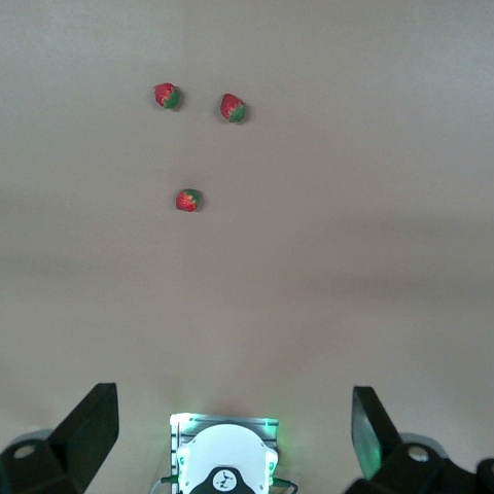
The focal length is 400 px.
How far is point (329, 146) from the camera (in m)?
0.568
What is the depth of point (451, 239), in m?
0.616
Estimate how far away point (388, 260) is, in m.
0.627
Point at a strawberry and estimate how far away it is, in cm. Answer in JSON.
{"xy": [234, 108], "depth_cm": 52.8}
